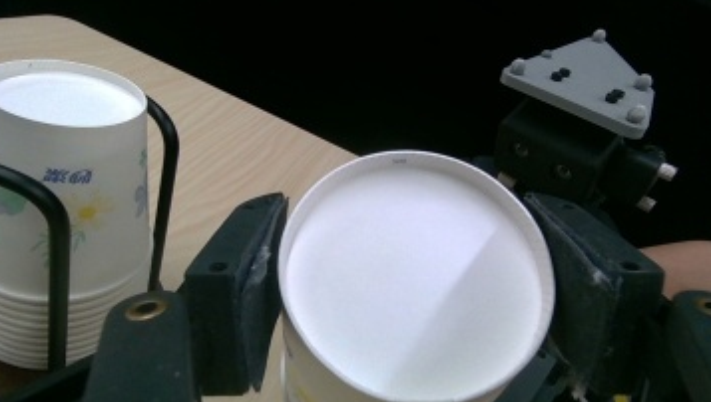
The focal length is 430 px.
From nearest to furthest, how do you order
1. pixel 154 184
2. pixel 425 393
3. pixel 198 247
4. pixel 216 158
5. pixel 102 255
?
pixel 425 393 < pixel 102 255 < pixel 198 247 < pixel 154 184 < pixel 216 158

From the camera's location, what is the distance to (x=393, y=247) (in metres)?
0.084

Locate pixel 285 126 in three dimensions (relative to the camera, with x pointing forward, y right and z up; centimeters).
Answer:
(53.1, -8.6, 9.2)

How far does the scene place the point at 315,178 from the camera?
0.459m

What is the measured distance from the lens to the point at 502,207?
0.089 m

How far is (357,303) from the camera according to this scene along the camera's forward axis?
80 mm

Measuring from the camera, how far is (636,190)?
159 millimetres

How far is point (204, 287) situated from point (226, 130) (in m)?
0.428

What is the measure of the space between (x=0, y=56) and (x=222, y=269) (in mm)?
501

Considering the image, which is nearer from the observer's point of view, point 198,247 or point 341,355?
point 341,355

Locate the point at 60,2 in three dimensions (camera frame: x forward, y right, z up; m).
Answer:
(1.049, -0.721, 0.486)

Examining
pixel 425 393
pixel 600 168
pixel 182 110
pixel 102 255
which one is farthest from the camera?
pixel 182 110

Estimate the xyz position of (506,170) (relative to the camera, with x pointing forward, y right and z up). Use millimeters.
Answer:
(186, 66, 13)

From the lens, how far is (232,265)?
71 mm

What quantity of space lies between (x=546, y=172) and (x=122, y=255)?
0.609 ft

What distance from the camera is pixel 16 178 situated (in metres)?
0.135

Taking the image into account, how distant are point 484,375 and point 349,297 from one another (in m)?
0.027

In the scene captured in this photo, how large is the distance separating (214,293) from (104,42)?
0.581 meters

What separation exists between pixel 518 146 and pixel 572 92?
0.029m

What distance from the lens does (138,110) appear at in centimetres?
17.1

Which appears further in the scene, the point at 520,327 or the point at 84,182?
the point at 84,182

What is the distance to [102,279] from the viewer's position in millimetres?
189

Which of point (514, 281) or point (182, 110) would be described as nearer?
point (514, 281)
